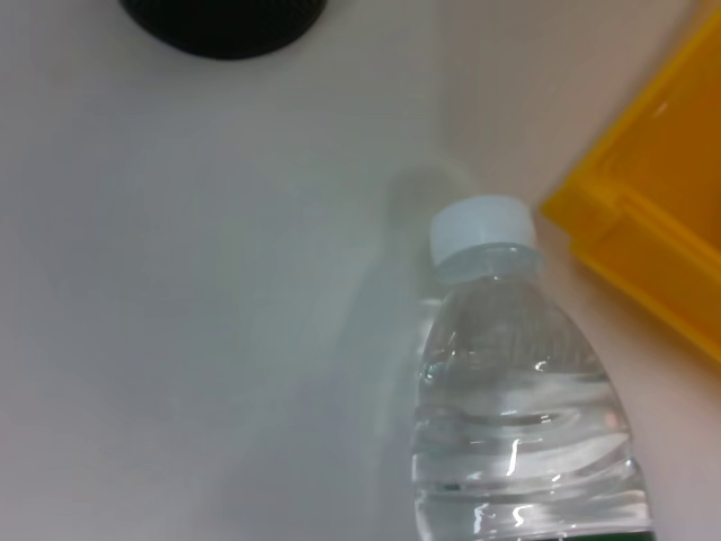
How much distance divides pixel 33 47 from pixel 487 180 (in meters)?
0.163

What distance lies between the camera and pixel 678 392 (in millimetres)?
239

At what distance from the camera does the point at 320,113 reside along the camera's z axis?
0.799 feet

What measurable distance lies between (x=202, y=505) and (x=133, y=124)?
12.6cm

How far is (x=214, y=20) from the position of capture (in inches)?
8.69

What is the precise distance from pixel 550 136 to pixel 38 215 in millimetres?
180

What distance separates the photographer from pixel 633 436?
233 millimetres

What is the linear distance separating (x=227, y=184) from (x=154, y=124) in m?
0.032

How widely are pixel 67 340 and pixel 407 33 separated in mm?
161

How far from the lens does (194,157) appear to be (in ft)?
0.761

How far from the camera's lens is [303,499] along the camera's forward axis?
0.210 meters

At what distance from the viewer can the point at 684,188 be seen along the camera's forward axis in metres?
0.256

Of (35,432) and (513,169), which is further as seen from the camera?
(513,169)

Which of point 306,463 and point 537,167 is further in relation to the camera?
point 537,167

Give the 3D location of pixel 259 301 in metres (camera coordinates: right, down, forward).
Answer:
(-0.036, 0.010, 0.223)

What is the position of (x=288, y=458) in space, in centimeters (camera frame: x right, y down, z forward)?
(-2.5, 5.8, 21.3)

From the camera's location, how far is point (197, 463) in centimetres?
20.8

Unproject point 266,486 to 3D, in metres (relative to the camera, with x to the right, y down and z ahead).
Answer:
(-0.031, 0.065, 0.210)

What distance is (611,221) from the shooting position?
0.183 m

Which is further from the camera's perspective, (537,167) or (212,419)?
(537,167)

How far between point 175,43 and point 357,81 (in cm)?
6.4
